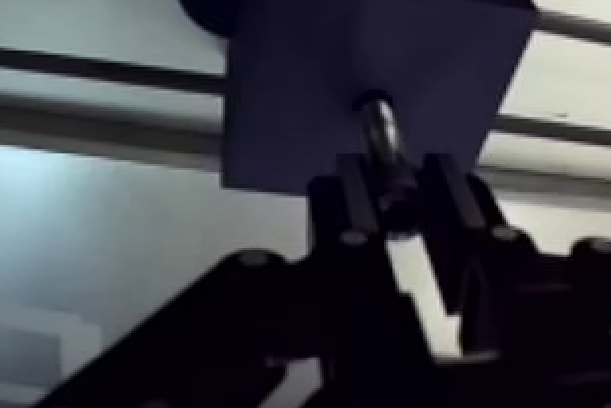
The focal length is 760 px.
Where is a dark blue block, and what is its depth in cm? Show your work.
Position in the image: (356, 8)
Edges: (235, 26), (512, 74)
Apparent size = √((512 − 235)² + (74 − 26)²) = 281 px
Real size ≈ 7.7 cm
Depth = focal length × real size ÷ apparent size = 760 × 7.7 ÷ 281 = 20.8 cm
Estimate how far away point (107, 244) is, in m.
0.325
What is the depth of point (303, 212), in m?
0.318
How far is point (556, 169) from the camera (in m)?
0.322
